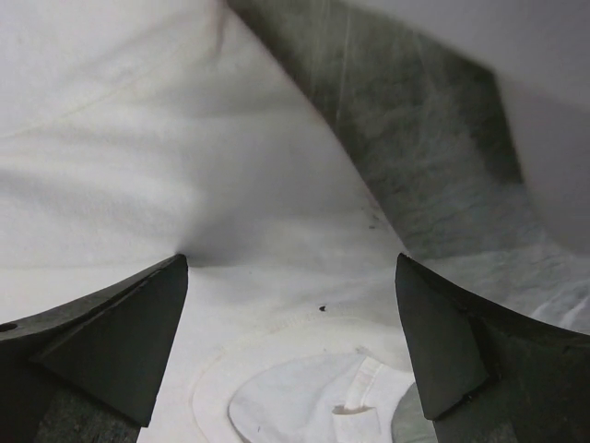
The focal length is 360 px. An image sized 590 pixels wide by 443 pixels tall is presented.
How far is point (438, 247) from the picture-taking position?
148 mm

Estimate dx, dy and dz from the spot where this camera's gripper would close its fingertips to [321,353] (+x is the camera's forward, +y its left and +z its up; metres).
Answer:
(0.037, -0.015, -0.050)

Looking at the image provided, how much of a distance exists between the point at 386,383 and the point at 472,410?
0.125m

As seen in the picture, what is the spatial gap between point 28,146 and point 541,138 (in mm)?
183

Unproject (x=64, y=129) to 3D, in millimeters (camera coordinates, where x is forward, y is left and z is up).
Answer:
(129, 86, 32)

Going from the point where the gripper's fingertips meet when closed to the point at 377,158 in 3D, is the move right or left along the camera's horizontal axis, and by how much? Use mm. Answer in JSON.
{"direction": "right", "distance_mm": 32}

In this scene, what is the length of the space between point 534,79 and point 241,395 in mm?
205

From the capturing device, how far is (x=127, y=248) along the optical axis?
0.156m

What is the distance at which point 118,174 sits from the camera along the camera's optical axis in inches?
5.41

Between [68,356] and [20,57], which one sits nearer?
[68,356]

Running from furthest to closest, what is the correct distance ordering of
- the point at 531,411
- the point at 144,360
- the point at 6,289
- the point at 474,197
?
the point at 6,289, the point at 474,197, the point at 144,360, the point at 531,411

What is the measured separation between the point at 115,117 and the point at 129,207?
0.036 metres

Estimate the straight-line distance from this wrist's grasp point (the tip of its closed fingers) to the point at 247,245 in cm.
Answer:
1.9

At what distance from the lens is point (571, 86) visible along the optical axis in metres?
0.113

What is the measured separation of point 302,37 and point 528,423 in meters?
0.110

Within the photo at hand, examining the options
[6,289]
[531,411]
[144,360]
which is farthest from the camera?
[6,289]

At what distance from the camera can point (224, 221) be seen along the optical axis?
146mm

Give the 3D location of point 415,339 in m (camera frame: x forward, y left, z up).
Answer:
(0.122, -0.038, -0.040)

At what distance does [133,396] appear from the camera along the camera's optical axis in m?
0.103

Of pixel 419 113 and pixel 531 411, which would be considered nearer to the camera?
pixel 531 411

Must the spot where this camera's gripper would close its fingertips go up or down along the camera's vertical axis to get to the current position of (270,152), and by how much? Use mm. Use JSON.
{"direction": "up", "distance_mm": 42}

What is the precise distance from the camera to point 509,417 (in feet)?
0.224

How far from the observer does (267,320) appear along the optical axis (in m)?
0.175

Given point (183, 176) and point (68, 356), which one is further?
point (183, 176)

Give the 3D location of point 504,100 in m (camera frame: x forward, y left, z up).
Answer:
(0.117, -0.066, 0.039)

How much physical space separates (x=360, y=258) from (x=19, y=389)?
0.118 meters

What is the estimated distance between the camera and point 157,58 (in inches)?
4.52
